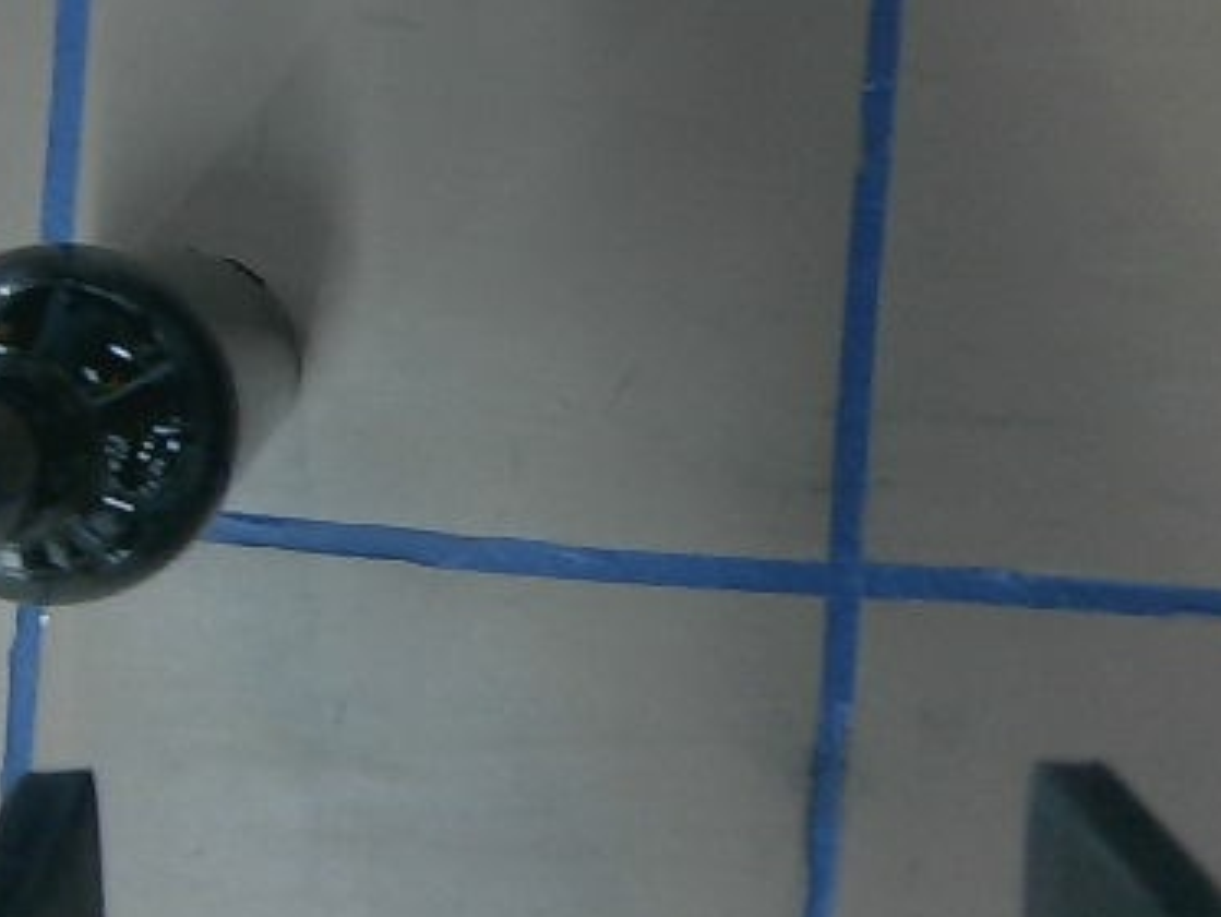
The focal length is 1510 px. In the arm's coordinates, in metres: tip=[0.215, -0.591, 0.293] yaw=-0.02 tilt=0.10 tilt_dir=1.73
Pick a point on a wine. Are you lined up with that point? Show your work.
Wine: at (86, 414)
Spot straight below the gripper: (495, 442)
Gap right in the image ≈ -0.078 m
Gap up in the image ≈ 0.028 m
Image right, in the arm's axes = (cos(yaw), sin(yaw)) = (cos(-0.02), sin(-0.02)) = (1.000, -0.020)
Image up, in the arm's axes = (-sin(yaw), cos(yaw)) = (0.020, 1.000)
Move = gap right · image right + gap up · image up = -0.078 · (1.000, -0.020) + 0.028 · (0.020, 1.000) = (-0.077, 0.030) m
Goal = tip + move = (0.215, -0.591) + (-0.077, 0.030) = (0.138, -0.561) m
Length of the move = √((-0.077)² + 0.030²) = 0.083 m
Lined up (within 0.02 m)? 0.083 ≥ 0.02, so no
